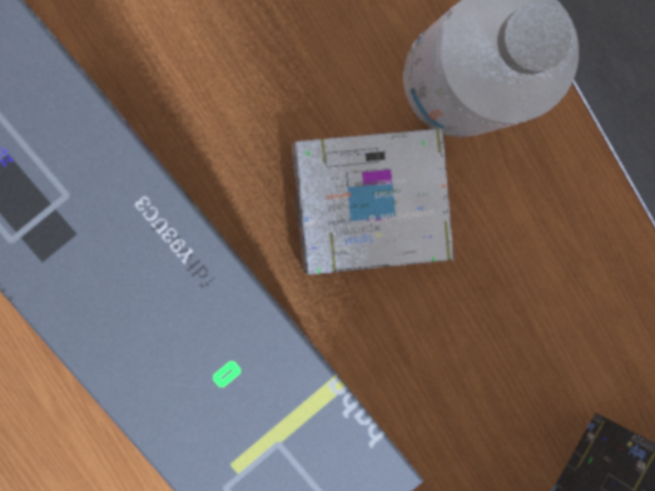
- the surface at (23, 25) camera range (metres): 0.290
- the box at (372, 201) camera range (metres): 0.592
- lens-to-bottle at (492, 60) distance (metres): 0.499
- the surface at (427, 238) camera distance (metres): 0.596
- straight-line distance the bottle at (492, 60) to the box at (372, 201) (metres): 0.122
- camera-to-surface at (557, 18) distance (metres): 0.481
